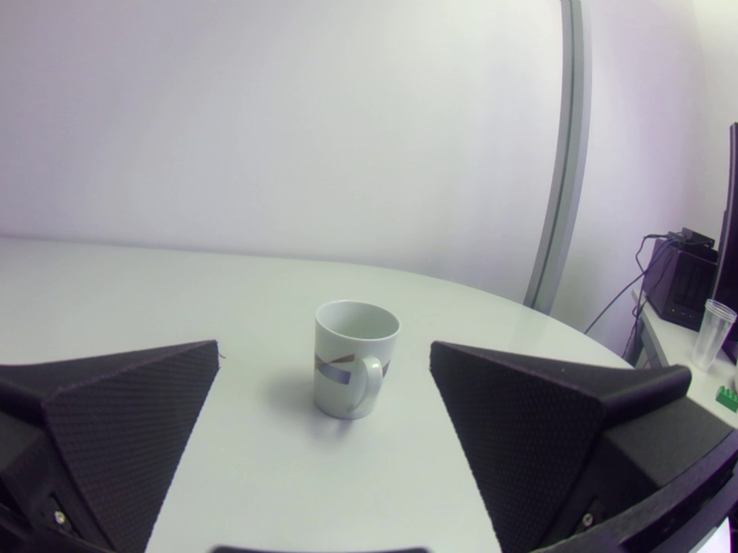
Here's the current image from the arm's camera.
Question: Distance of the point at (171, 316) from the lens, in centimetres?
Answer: roughly 44.8 cm

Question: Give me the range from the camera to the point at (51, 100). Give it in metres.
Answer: roughly 0.513 m

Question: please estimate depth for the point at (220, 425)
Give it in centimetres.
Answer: roughly 28.4 cm

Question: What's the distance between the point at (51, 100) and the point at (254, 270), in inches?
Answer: roughly 27.9 in

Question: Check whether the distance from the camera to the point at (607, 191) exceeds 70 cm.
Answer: yes

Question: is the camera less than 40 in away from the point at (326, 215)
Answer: yes

